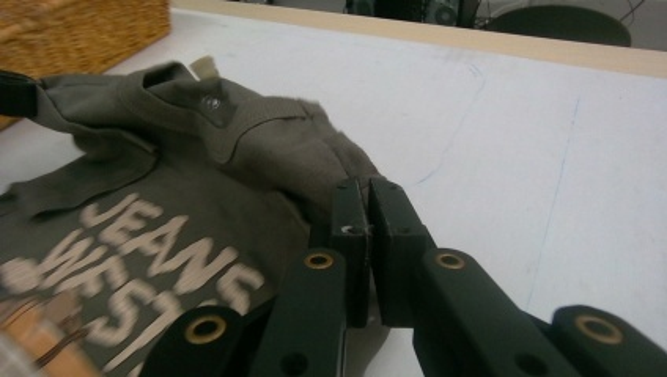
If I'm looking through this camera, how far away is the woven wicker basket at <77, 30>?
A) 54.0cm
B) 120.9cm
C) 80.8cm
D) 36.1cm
D
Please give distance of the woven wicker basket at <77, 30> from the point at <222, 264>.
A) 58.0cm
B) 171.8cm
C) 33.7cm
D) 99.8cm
C
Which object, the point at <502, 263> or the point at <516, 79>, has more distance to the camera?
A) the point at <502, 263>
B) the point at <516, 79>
B
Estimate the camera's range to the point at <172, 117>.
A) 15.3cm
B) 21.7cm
B
